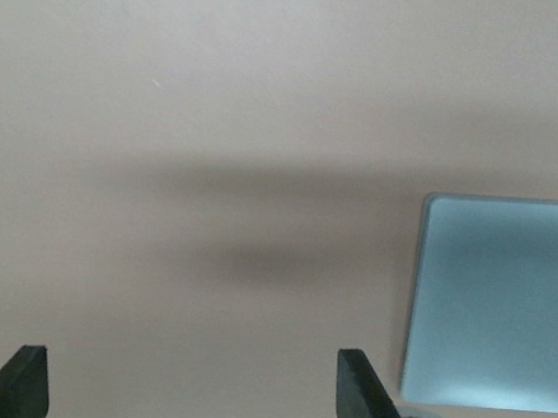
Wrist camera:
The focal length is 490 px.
> From the fingertips, how far forward (along the gripper axis) is the laptop @ (519, 328)?
28.7 centimetres
> What lateral offset do the fingertips have to make up to be aligned with the laptop @ (519, 328)?
right 28.7 centimetres
